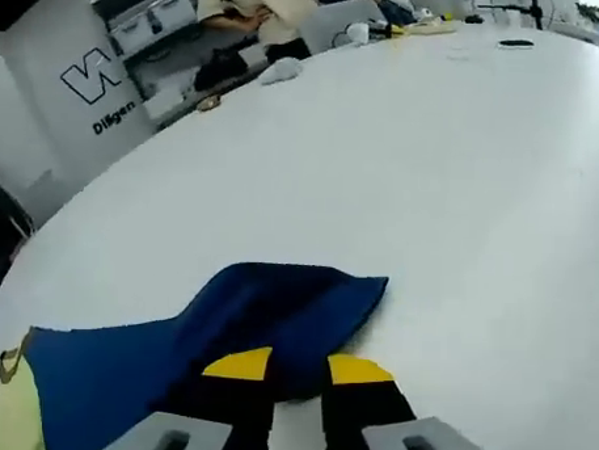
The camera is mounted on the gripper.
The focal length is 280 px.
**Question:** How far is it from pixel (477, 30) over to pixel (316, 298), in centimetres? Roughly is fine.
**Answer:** 108 centimeters

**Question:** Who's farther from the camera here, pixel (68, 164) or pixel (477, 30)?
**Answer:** pixel (68, 164)

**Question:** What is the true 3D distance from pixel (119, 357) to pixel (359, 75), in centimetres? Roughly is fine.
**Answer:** 58 centimeters

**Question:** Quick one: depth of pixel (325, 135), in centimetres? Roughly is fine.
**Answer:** 32 centimeters

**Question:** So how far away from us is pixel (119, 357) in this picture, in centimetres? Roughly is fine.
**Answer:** 16 centimeters

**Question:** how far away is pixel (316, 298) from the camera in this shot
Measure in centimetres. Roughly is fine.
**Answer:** 14 centimeters

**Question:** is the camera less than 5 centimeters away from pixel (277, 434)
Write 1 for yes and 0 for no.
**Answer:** 0

